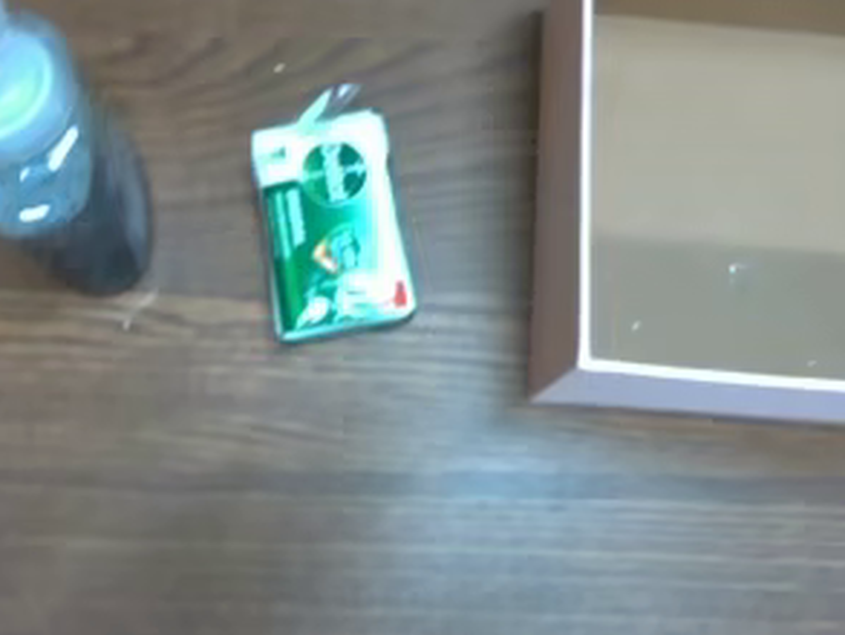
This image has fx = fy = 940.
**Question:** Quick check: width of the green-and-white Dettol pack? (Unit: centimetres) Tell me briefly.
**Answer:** The true width of the green-and-white Dettol pack is 5.2cm.

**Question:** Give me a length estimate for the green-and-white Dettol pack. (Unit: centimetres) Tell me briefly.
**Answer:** The span of the green-and-white Dettol pack along its longest direction is 9.3cm.

